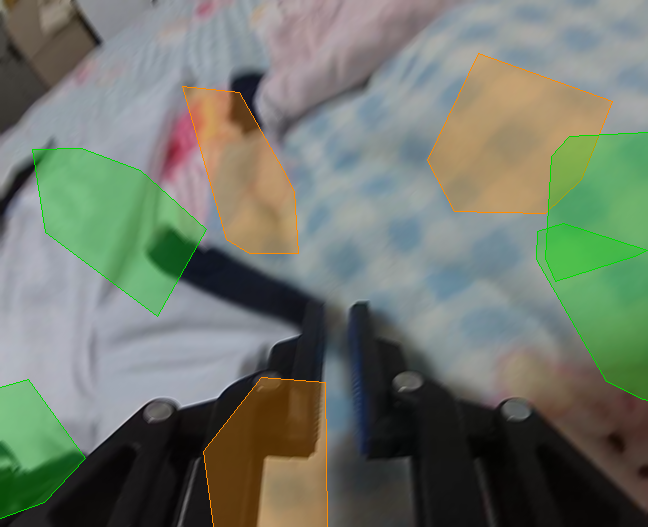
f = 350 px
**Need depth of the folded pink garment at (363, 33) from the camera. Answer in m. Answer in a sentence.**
The camera is separated from the folded pink garment at (363, 33) by 0.181 metres.

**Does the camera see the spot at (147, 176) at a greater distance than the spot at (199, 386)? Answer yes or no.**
Yes.

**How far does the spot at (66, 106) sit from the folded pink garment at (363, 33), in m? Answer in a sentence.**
The direct distance between the folded pink garment at (363, 33) and the spot at (66, 106) works out to 1.057 metres.

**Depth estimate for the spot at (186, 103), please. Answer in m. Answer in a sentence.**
From the viewpoint of this photo, the spot at (186, 103) is 0.359 metres away.

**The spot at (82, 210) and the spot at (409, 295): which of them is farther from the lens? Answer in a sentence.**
Comparing how far the spot at (82, 210) and the spot at (409, 295) are from the camera, the farther is the spot at (82, 210).

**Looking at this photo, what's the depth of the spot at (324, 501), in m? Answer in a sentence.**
The spot at (324, 501) sits 0.099 metres from the camera.

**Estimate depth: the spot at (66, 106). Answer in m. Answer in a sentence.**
The camera depth at the spot at (66, 106) is 0.782 metres.

